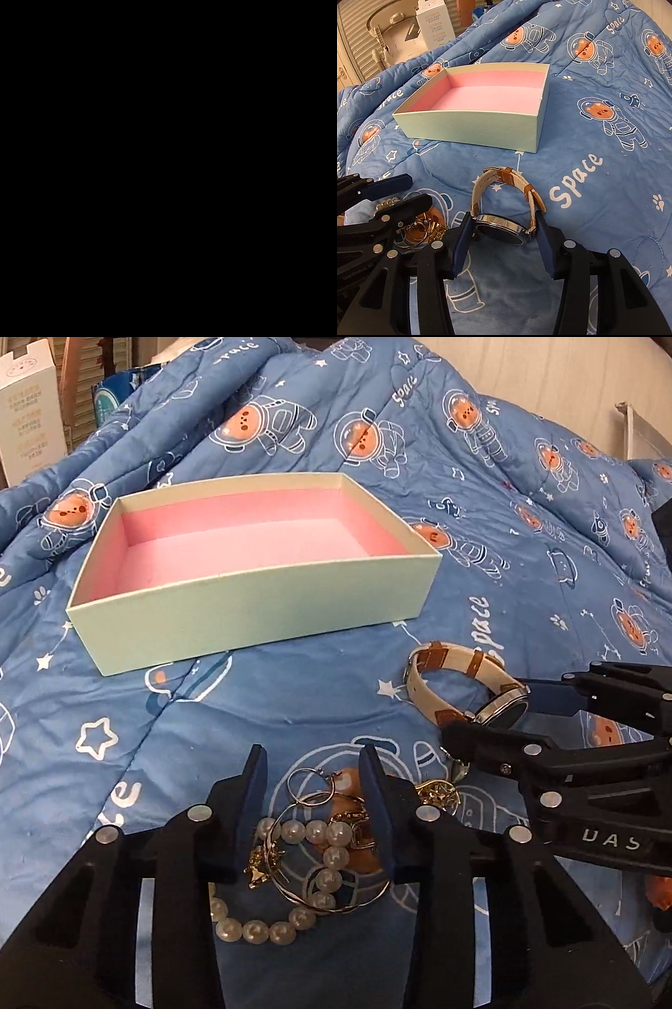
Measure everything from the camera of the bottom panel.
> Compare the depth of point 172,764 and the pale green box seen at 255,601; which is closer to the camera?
Pretty sure it's point 172,764.
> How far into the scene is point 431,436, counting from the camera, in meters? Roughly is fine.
Looks like 0.35 meters.
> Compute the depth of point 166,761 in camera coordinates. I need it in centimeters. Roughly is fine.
Roughly 12 centimeters from the viewpoint.
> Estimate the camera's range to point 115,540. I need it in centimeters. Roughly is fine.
Around 18 centimeters.
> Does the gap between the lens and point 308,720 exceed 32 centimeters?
No
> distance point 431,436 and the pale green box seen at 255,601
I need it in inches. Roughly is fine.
Around 16 inches, point to point.
